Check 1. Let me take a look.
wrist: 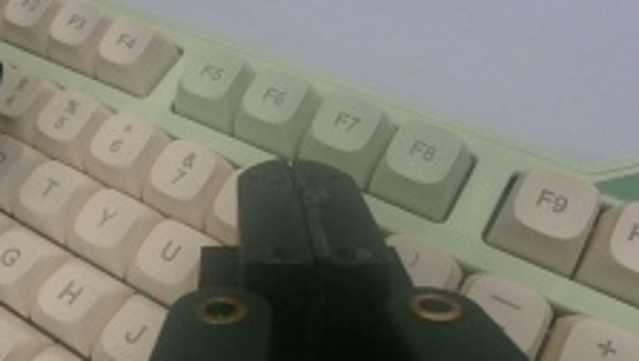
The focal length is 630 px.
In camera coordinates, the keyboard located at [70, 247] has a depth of 14.2cm.
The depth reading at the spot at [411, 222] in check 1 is 14.1cm.
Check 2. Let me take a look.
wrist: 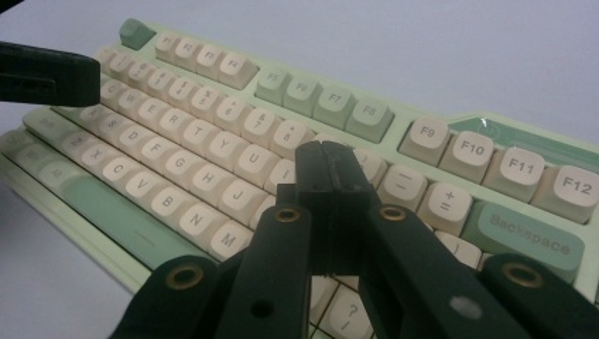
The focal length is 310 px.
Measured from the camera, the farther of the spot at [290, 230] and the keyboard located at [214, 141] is the keyboard located at [214, 141].
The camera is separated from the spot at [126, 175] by 15.3cm.
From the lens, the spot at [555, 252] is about 10.7cm away.
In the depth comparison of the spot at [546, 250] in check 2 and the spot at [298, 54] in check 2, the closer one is the spot at [546, 250] in check 2.
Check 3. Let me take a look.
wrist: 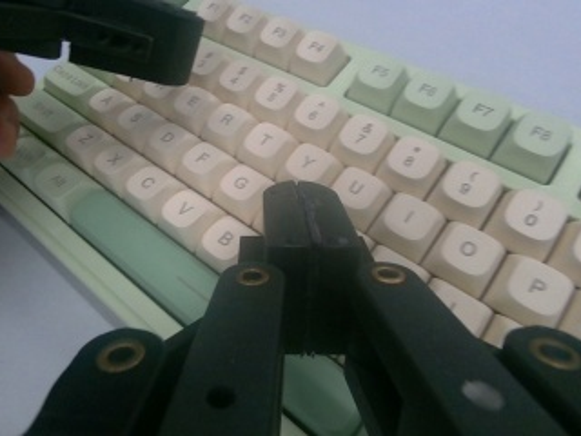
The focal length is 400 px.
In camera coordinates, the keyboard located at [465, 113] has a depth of 13.4cm.
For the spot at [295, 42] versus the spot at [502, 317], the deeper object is the spot at [295, 42].
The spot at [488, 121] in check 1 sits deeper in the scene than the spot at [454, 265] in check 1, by 7.1cm.
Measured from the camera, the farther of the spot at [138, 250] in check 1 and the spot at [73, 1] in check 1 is the spot at [73, 1] in check 1.
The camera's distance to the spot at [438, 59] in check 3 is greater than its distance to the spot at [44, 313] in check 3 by 6.3cm.
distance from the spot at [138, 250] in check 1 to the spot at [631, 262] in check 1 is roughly 10.0cm
